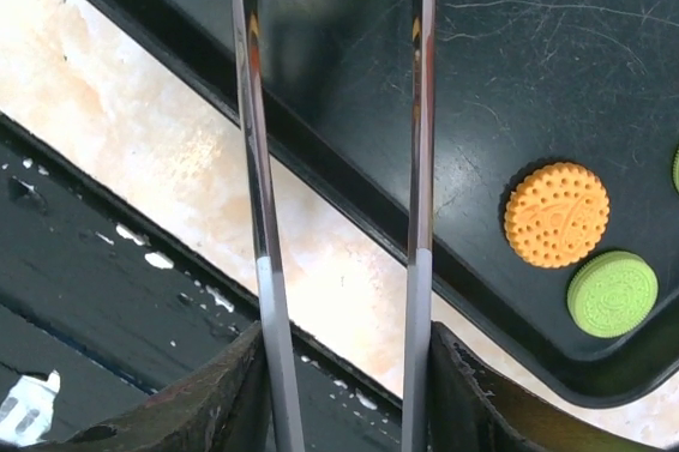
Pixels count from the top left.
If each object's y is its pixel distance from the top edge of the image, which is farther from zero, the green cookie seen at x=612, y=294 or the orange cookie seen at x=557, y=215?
the green cookie

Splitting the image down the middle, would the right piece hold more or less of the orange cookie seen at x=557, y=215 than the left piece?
more

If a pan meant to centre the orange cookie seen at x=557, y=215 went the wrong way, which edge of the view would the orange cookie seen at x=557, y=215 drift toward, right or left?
right

